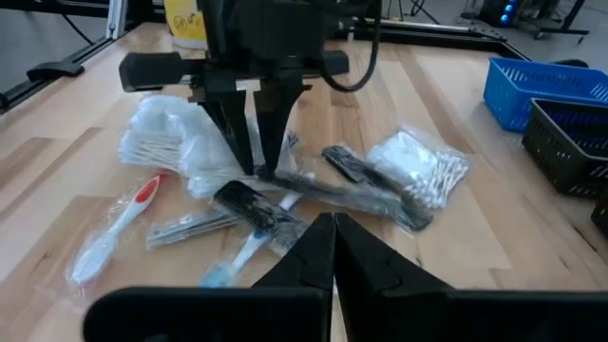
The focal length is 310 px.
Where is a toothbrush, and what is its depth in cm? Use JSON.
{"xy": [91, 261], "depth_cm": 20.8}
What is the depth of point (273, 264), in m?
0.218
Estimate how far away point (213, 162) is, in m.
0.267
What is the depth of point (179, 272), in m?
0.208
